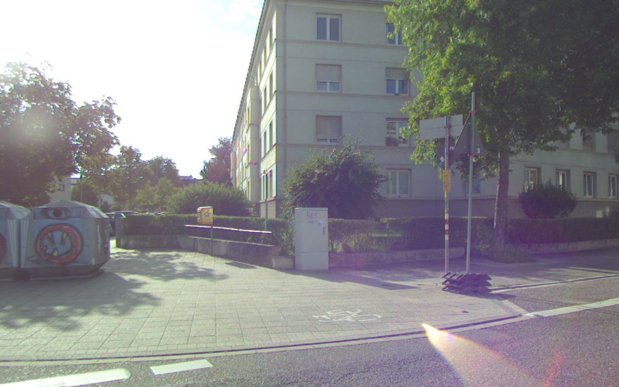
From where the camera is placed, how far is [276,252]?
457 inches

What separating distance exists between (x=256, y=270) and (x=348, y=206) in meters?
7.38

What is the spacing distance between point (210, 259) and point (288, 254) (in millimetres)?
2114

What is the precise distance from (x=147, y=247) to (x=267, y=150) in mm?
17108

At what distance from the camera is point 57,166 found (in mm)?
21458

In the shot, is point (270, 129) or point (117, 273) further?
point (270, 129)

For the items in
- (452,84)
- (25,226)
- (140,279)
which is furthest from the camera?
(452,84)

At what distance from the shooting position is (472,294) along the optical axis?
8.10 metres

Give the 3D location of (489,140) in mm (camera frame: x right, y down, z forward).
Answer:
(5131, -1473, 14214)

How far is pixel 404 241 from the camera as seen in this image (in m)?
14.3

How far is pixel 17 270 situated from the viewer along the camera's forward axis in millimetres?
10599

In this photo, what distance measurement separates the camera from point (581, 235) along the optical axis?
19272 mm

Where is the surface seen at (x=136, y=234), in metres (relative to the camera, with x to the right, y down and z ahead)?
(-6.48, 1.47, 18.24)

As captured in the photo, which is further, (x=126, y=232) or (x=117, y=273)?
(x=126, y=232)

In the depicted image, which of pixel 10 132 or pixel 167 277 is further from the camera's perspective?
pixel 10 132

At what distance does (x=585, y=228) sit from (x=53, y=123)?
20.9 m

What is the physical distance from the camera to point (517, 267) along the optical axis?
12.4m

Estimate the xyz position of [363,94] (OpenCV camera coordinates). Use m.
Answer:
(3.27, -5.79, 30.07)

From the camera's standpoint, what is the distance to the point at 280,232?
11867mm

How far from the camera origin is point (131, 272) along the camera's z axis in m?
10.1

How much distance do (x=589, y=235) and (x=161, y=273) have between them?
16973 millimetres

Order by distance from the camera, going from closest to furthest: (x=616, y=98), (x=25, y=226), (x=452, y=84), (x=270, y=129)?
(x=25, y=226) < (x=452, y=84) < (x=616, y=98) < (x=270, y=129)

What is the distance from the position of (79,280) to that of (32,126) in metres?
15.9
